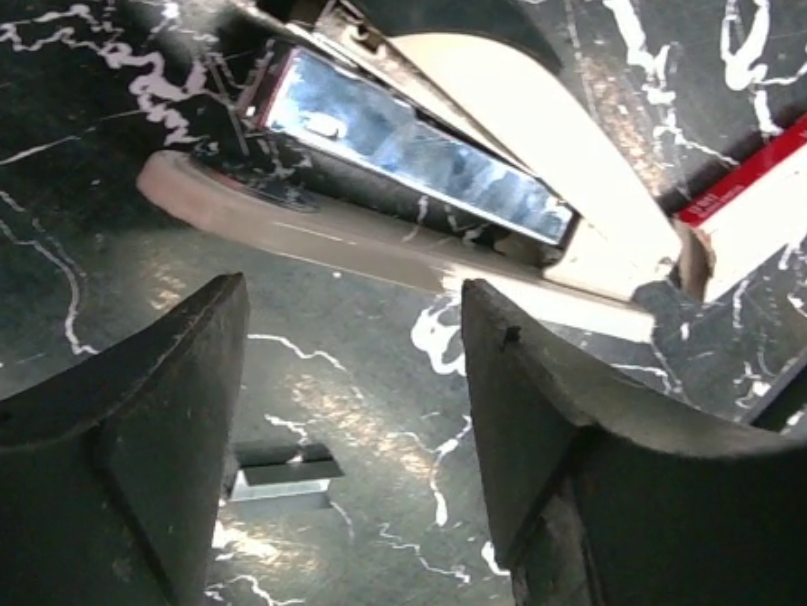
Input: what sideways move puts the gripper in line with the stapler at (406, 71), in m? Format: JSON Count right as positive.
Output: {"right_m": 0.011}
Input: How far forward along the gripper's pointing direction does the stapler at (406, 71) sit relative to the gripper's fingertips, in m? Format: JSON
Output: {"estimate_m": 0.030}
